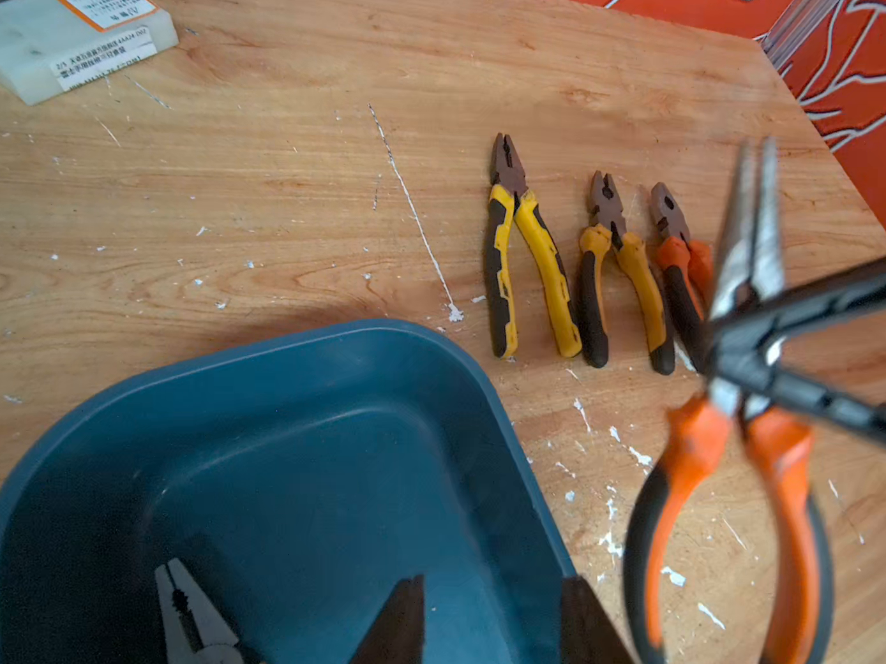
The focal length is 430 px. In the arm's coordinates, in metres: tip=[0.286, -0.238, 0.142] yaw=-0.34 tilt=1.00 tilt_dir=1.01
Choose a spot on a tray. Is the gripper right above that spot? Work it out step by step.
Tray: at (315, 463)
Where the gripper would land: (401, 599)
Gap right in the picture ≈ -0.047 m
Gap up in the picture ≈ 0.055 m
Picture right, in the arm's axes = (cos(yaw), sin(yaw)) = (cos(-0.34), sin(-0.34)) = (0.943, -0.333)
Picture up, in the arm's axes = (-sin(yaw), cos(yaw)) = (0.333, 0.943)
Move = gap right · picture right + gap up · picture up = -0.047 · (0.943, -0.333) + 0.055 · (0.333, 0.943) = (-0.026, 0.068) m
Target = tip + move = (0.286, -0.238) + (-0.026, 0.068) = (0.260, -0.170) m
Distance to move = √((-0.026)² + 0.068²) = 0.073 m
Lined up (within 0.02 m)? 0.073 ≥ 0.02, so no
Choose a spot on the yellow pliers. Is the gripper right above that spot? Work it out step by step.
Yellow pliers: at (510, 199)
Where the gripper would land: (401, 599)
Gap right in the picture ≈ 0.055 m
Gap up in the picture ≈ 0.236 m
Picture right, in the arm's axes = (cos(yaw), sin(yaw)) = (cos(-0.34), sin(-0.34)) = (0.943, -0.333)
Picture up, in the arm's axes = (-sin(yaw), cos(yaw)) = (0.333, 0.943)
Move = gap right · picture right + gap up · picture up = 0.055 · (0.943, -0.333) + 0.236 · (0.333, 0.943) = (0.130, 0.204) m
Target = tip + move = (0.286, -0.238) + (0.130, 0.204) = (0.416, -0.034) m
Distance to move = √(0.130² + 0.204²) = 0.242 m
Lined up (within 0.02 m)? 0.242 ≥ 0.02, so no
